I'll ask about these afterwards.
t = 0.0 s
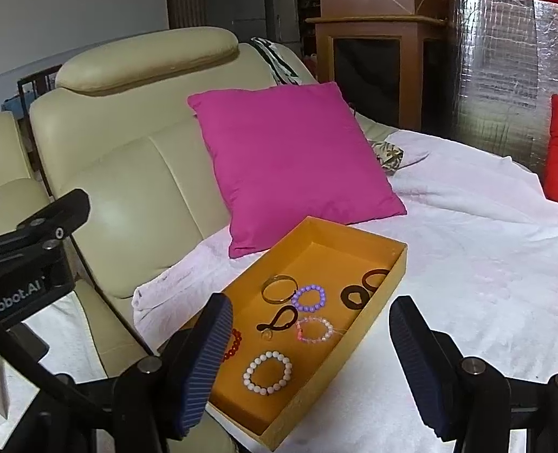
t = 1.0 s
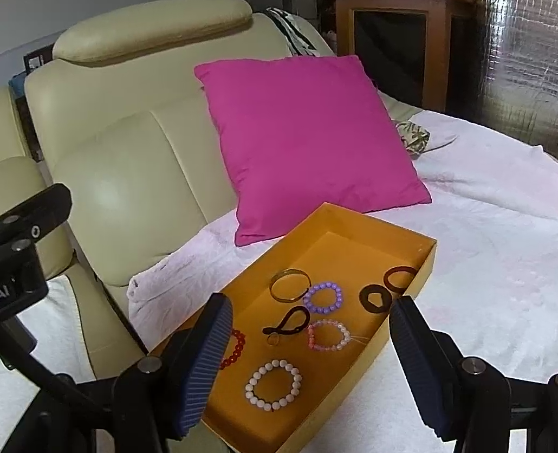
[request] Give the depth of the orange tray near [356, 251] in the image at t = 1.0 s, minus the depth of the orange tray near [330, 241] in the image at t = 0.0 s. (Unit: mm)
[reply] -90 millimeters
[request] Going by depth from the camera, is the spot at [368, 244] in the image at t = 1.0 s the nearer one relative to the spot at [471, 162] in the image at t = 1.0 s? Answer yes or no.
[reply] yes
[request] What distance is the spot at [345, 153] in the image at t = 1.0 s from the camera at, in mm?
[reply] 582 millimeters
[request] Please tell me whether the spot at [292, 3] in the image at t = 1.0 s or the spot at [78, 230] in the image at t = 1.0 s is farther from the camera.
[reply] the spot at [292, 3] in the image at t = 1.0 s
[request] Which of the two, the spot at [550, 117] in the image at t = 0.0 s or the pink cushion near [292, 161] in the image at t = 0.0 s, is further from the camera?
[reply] the spot at [550, 117] in the image at t = 0.0 s
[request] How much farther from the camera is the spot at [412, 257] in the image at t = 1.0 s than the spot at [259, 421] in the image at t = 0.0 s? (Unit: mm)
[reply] 109 millimeters
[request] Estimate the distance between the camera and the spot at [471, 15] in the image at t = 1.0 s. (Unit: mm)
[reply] 826 millimeters
